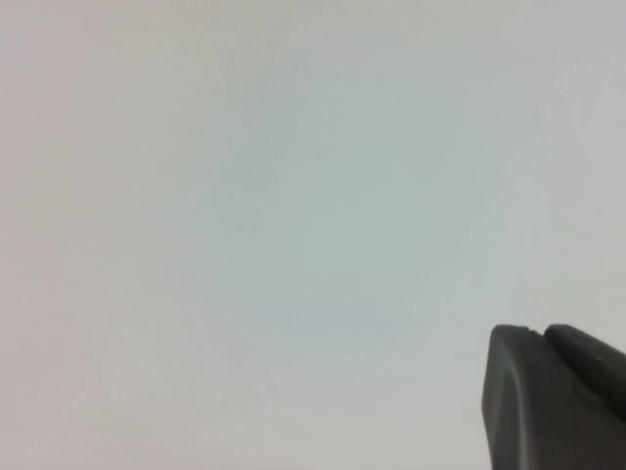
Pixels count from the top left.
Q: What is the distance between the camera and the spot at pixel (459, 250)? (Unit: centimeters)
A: I'd estimate 38.7 cm.
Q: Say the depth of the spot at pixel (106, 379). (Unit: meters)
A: 0.422 m, roughly.
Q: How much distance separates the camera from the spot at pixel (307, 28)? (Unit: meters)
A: Somewhere near 0.354 m.
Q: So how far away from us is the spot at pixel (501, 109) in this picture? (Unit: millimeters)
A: It's roughly 363 mm from the lens.
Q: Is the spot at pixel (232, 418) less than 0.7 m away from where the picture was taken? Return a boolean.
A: true
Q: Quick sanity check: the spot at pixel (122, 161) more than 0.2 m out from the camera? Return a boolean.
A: true
